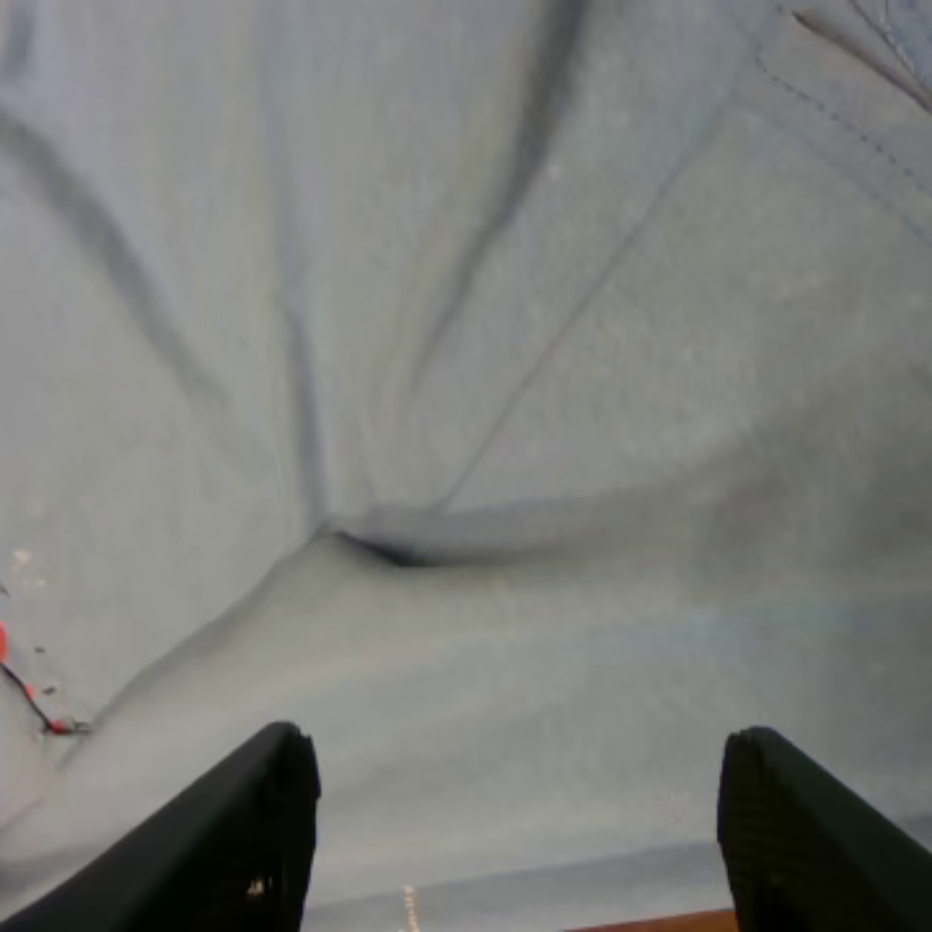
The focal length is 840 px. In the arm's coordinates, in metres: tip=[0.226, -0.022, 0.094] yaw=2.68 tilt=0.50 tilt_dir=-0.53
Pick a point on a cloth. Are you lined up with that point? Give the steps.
Cloth: at (635, 306)
Spot straight below the gripper: (754, 458)
Offset right in the image ≈ -0.029 m
Offset up in the image ≈ 0.029 m
Image right, in the arm's axes = (cos(yaw), sin(yaw)) = (cos(2.68), sin(2.68)) = (-0.895, 0.445)
Image up, in the arm's axes = (-sin(yaw), cos(yaw)) = (-0.445, -0.895)
Move = offset right × image right + offset up × image up = -0.029 × (-0.895, 0.445) + 0.029 × (-0.445, -0.895) = (0.013, -0.039) m
Goal = tip + move = (0.226, -0.022) + (0.013, -0.039) = (0.239, -0.061) m
Length of the move = √(0.013² + (-0.039)²) = 0.041 m
Lined up (within 0.02 m)? 0.041 ≥ 0.02, so no
